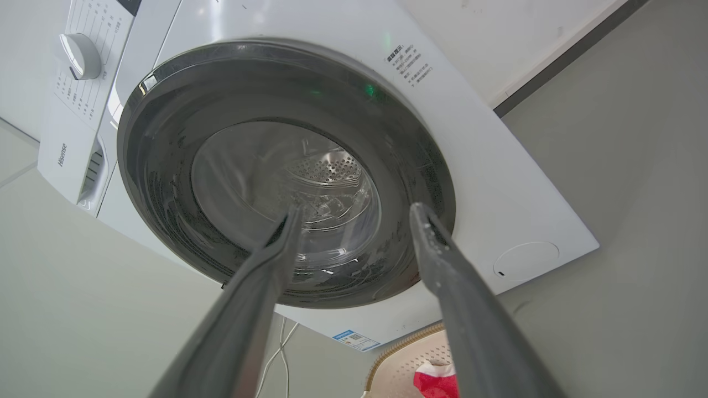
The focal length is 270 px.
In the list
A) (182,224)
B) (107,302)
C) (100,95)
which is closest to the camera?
(100,95)

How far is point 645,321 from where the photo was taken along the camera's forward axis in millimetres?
381

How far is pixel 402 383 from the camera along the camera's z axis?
555mm

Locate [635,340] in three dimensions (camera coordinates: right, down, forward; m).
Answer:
(0.426, 0.216, 0.380)

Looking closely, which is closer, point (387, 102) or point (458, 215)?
point (387, 102)

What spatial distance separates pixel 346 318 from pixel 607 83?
34.58 inches

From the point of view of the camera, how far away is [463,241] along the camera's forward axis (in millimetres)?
473

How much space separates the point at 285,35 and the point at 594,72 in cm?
85.2

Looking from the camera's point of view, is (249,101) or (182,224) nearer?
(249,101)

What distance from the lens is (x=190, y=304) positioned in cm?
118.2

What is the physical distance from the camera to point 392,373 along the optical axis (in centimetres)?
55.3

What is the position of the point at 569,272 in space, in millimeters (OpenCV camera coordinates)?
(417, 145, 506)

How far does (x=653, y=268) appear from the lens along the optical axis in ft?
1.34

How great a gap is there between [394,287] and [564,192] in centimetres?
45.1

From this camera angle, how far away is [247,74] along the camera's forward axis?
27.8 centimetres

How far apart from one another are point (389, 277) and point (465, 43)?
715 mm

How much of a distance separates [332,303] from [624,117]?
0.76 metres

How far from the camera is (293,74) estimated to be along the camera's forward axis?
0.888ft

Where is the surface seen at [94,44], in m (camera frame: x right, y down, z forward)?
(-0.325, -0.193, 0.327)

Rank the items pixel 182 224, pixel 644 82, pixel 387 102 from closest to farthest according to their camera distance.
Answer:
1. pixel 387 102
2. pixel 182 224
3. pixel 644 82

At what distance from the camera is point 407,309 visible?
61.5 centimetres

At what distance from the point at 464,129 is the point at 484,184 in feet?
0.33

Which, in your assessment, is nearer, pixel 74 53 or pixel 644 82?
pixel 74 53
